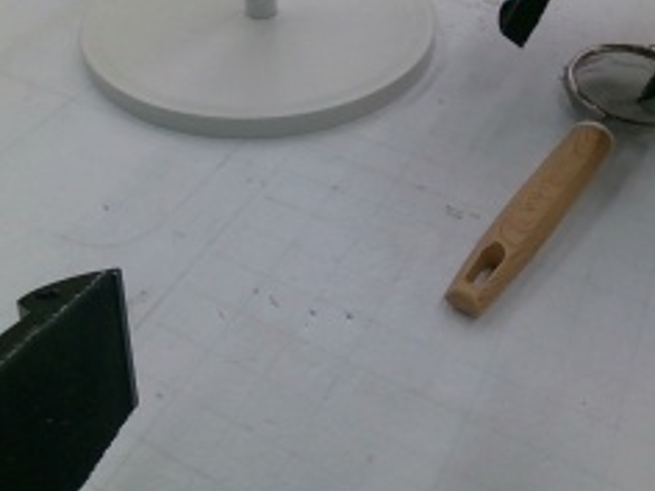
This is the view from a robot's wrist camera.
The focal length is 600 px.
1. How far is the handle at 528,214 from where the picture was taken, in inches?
9.8
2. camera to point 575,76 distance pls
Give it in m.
0.342
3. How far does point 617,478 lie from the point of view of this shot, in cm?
19.2
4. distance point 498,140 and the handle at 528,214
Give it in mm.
73
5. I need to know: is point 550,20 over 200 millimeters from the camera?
Yes.
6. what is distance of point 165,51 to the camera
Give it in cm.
34.6
